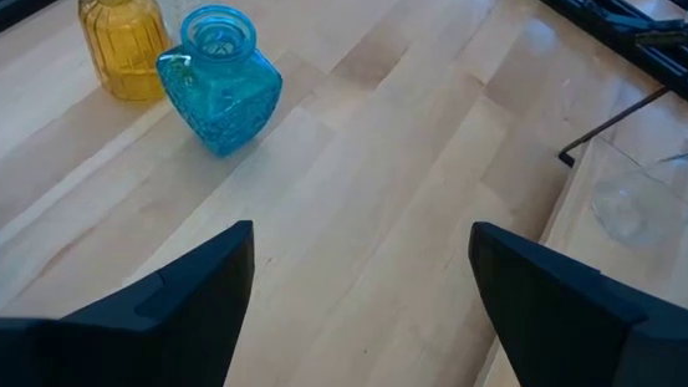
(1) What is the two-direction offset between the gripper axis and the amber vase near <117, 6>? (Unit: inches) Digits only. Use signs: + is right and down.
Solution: (-6.2, -2.6)
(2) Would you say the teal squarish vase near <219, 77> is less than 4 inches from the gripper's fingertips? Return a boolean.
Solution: False
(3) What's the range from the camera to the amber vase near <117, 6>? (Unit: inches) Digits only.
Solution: 11.1
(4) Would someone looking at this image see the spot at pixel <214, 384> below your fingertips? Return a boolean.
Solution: True
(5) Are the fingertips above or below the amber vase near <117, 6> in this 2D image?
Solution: Below
